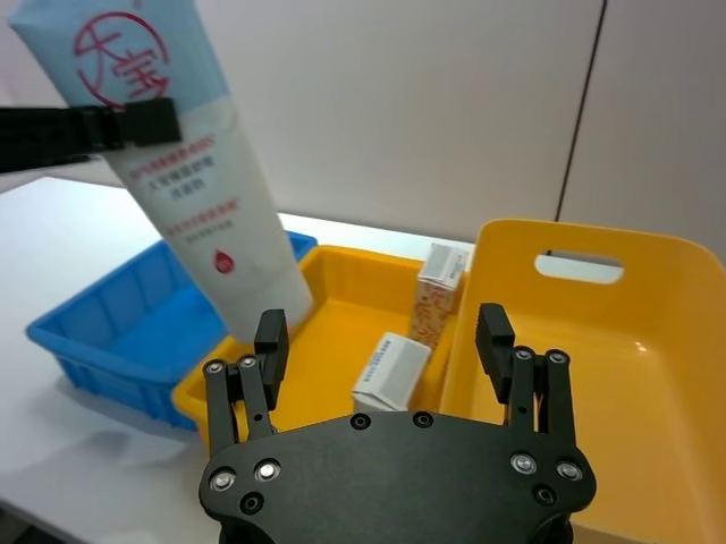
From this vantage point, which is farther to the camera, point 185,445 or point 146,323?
point 146,323

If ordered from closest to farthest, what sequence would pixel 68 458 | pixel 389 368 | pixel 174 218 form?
pixel 174 218, pixel 389 368, pixel 68 458

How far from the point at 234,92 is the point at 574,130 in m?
0.446

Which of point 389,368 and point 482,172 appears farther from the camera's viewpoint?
point 482,172

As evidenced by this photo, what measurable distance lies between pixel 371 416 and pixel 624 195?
50.4 centimetres

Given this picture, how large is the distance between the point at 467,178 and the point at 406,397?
368 mm

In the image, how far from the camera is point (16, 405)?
1.318ft

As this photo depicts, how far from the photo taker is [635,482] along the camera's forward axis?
1.069 feet

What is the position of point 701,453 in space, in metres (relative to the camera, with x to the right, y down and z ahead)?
(0.252, 0.138, 0.330)

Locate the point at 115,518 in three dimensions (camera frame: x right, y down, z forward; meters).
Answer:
(-0.180, 0.180, 0.317)

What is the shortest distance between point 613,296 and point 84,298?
515 mm

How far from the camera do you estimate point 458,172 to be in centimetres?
57.0

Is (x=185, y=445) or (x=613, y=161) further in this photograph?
(x=613, y=161)

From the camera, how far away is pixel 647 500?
0.315m

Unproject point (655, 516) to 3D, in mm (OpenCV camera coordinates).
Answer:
(201, 171, 306)

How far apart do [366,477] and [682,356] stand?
395mm

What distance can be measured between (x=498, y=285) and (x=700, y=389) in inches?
7.33

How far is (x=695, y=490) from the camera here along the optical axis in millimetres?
316

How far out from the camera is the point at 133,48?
185 mm

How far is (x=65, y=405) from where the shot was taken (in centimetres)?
40.0

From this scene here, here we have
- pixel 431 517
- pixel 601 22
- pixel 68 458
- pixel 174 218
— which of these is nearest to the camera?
pixel 431 517

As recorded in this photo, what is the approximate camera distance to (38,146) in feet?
0.548

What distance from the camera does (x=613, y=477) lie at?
1.080 ft
